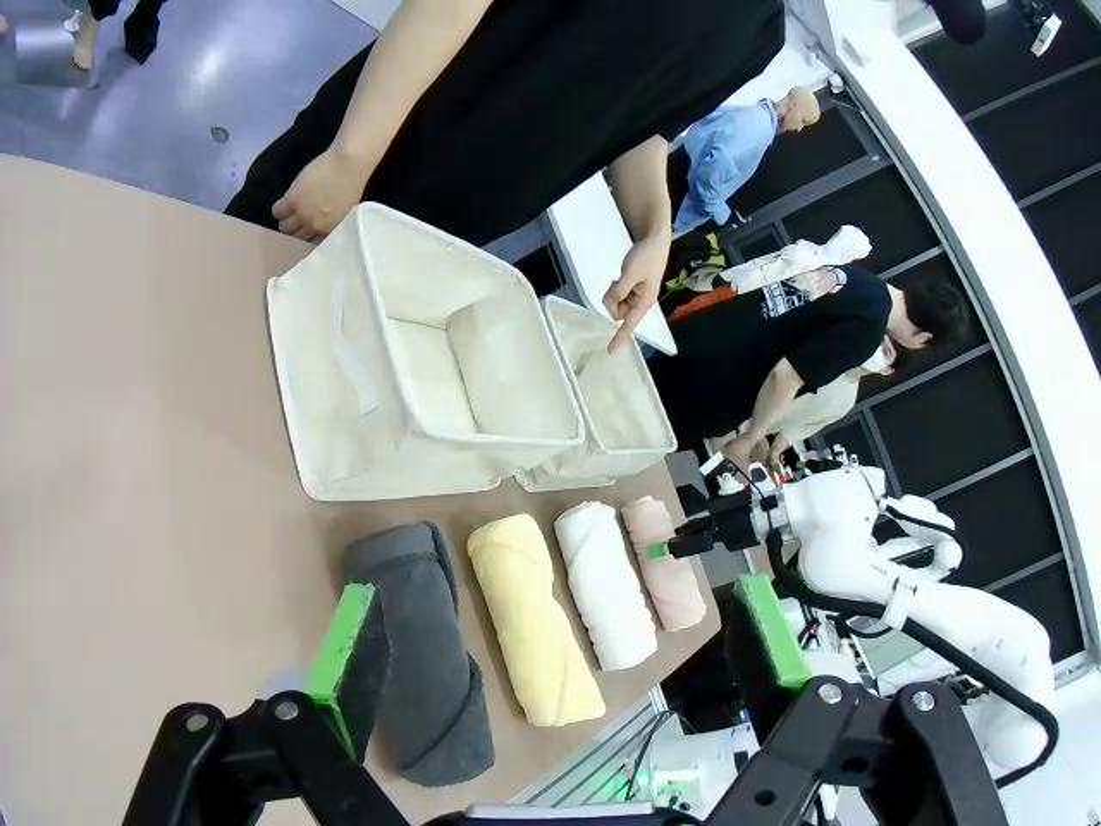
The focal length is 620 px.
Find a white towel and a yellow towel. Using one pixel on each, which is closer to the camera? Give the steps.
White towel: pixel (606, 589), depth ≈ 73.5 cm
Yellow towel: pixel (556, 689), depth ≈ 56.3 cm
Compare the depths: 56.3 < 73.5
Closer to the camera: yellow towel
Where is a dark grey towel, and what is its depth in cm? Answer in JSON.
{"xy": [434, 718], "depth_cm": 41.9}
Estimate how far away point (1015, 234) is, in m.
3.72
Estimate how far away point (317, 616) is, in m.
0.44
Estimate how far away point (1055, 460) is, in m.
3.33
